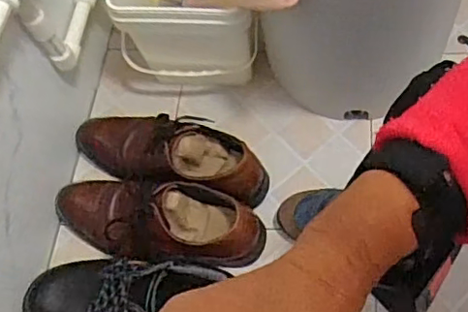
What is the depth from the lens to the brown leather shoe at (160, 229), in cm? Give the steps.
Opposite edges: (56, 213), (265, 228)
Real size across the line of sight ≈ 27.1 cm
Size in the image = √((265 − 56)² + (228 − 213)²) = 210 px
Focal length ≈ 580 px
Distance from the camera = focal length × real size ÷ size in the image = 580 × 27.1 ÷ 210 = 74.8 cm
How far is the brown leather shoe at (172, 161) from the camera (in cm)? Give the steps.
Opposite edges: (75, 133), (268, 175)
Real size across the line of sight ≈ 27.4 cm
Size in the image = √((268 − 75)² + (175 − 133)²) = 198 px
Distance from the camera = focal length × real size ÷ size in the image = 580 × 27.4 ÷ 198 = 80.3 cm
